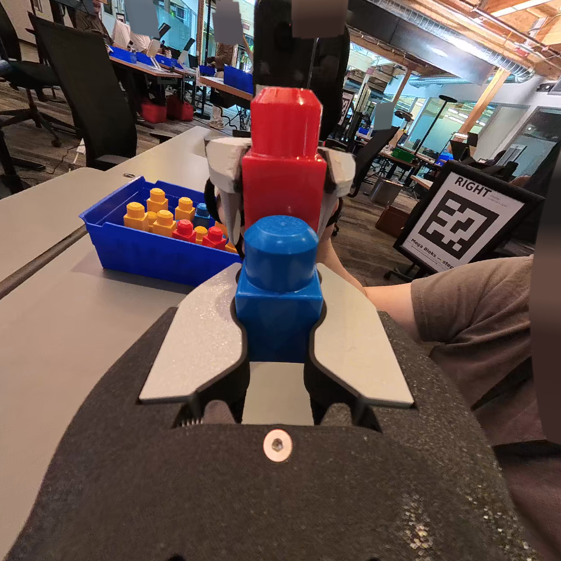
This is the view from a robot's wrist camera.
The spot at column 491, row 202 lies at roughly 62 centimetres from the camera.
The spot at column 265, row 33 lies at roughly 16 centimetres from the camera.
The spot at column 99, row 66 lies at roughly 108 centimetres from the camera.
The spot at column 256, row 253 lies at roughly 8 centimetres from the camera.
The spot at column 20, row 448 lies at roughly 22 centimetres from the camera.
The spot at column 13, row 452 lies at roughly 22 centimetres from the camera.
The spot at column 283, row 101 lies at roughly 8 centimetres from the camera.
